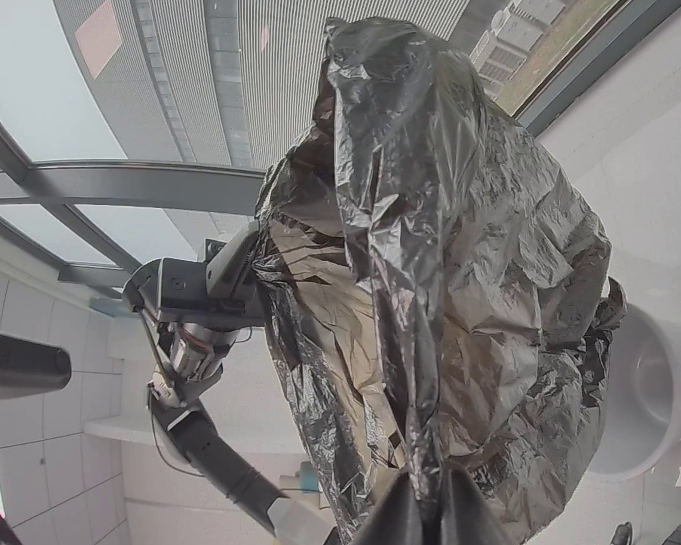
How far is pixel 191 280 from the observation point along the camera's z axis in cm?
23.8

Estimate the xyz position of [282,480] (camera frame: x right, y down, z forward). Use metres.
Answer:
(-0.732, 2.170, 2.980)

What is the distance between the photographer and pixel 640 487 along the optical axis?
0.29 metres

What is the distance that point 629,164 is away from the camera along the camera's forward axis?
41.4 centimetres

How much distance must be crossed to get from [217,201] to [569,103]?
1163 mm

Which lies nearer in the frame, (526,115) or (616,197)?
(616,197)

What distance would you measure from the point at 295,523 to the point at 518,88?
1.08 metres

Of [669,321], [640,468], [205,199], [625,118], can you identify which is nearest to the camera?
[640,468]

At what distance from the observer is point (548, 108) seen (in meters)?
0.63

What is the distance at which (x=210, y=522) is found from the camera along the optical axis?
304.9 centimetres

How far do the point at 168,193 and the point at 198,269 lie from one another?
1065 millimetres

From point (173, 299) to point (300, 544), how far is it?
16.92 inches

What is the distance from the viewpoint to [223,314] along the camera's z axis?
24.1 cm

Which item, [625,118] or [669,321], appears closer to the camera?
[669,321]

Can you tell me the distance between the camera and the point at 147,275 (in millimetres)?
284

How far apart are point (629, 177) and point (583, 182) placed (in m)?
0.13

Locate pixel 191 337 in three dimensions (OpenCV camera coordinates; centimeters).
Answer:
(-12.7, 5.1, 25.8)

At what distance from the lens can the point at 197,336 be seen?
10.08 inches

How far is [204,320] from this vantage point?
0.781 feet

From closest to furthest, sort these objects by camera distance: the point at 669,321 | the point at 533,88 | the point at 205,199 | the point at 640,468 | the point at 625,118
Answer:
1. the point at 640,468
2. the point at 669,321
3. the point at 625,118
4. the point at 533,88
5. the point at 205,199

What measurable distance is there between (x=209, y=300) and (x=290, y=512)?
39.9cm

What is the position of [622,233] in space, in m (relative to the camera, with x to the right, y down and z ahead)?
(0.523, -0.091, 0.430)
